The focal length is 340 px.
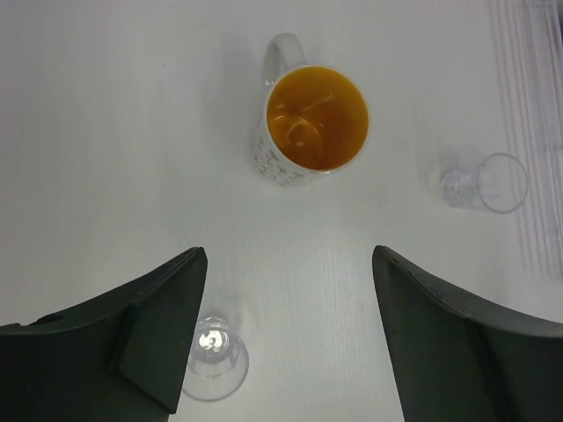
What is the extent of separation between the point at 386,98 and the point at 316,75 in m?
0.165

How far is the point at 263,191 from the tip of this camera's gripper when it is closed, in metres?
0.231

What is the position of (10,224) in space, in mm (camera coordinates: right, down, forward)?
(-266, 13, 328)

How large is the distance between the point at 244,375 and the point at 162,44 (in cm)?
36.3

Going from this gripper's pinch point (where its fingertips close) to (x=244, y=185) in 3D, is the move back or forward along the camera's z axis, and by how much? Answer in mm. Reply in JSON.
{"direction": "forward", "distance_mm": 222}

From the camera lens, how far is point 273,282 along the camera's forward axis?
0.375 metres

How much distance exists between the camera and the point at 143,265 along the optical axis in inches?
13.77

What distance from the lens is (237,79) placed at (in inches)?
14.68

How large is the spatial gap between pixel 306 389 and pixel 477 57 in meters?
0.454

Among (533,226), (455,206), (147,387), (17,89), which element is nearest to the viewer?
(147,387)

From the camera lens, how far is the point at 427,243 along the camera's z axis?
41.1 cm

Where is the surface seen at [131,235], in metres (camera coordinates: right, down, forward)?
(-0.157, 0.024, 0.348)

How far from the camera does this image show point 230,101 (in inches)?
14.59

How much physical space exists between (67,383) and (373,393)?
1.323 ft

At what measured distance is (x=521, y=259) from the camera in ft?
1.430

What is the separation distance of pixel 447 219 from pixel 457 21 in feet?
0.821

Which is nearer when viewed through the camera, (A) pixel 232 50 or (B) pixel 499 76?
(A) pixel 232 50

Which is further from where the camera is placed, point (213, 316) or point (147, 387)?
point (213, 316)

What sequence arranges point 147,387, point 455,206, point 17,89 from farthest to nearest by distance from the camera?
point 455,206 > point 17,89 > point 147,387

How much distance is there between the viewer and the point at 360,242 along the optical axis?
39.5 cm

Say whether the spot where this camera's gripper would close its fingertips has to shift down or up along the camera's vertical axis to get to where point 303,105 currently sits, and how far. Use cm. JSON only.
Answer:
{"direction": "up", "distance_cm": 12.1}

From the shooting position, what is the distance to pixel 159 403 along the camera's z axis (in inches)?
3.86

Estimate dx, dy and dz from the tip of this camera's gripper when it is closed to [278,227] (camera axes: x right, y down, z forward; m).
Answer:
(-0.009, -0.002, 0.228)

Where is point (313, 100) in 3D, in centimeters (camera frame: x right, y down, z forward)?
(2.5, -10.1, 31.2)

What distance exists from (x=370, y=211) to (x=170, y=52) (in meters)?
0.280

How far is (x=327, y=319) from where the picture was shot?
0.385 meters

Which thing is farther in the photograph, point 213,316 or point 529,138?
point 529,138
